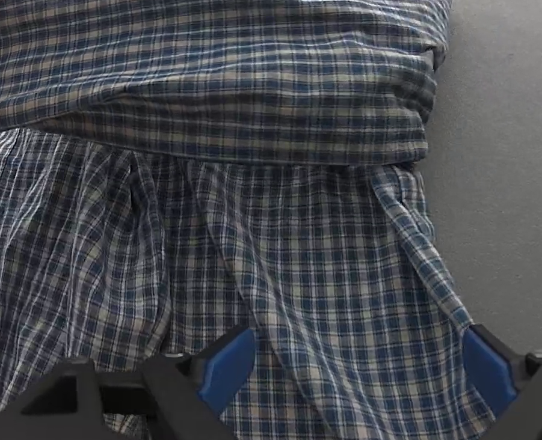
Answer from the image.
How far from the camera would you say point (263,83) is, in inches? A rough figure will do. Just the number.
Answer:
7
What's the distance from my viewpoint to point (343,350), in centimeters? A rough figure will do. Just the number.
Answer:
20
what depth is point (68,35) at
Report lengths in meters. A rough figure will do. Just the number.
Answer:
0.17
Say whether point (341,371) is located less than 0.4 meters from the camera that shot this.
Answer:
yes
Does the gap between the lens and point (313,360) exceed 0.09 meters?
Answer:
yes
